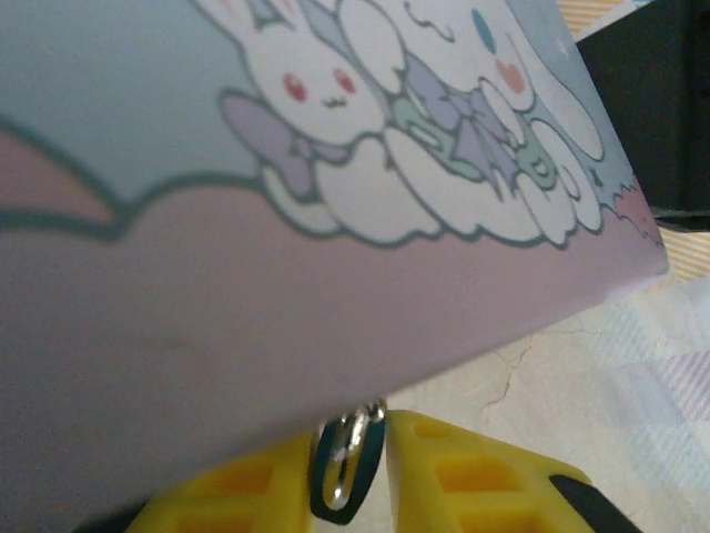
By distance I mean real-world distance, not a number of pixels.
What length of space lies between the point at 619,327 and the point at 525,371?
0.492 feet

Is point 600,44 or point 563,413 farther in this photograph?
point 563,413

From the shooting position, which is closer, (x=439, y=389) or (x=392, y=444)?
(x=392, y=444)

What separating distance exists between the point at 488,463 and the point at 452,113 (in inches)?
2.19

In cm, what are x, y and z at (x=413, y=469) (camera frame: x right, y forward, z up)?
(1.0, 6.6, -3.0)

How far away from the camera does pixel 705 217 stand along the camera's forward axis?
0.424 feet

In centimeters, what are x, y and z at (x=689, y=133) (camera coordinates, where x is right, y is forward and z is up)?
(9.2, 11.6, 3.6)

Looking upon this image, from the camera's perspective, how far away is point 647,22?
115mm

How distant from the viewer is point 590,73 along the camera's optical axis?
123 millimetres

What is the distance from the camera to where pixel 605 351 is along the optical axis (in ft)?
0.852

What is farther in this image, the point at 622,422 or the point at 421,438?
the point at 622,422

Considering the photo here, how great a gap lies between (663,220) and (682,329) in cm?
36.6

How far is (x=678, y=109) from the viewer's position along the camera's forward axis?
4.49 inches

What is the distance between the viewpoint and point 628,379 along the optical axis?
0.269 metres

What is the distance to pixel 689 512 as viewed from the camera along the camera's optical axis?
257 millimetres

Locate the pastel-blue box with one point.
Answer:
(277, 167)

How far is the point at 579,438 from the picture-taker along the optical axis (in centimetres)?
20.0

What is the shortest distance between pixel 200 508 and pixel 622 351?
0.984ft
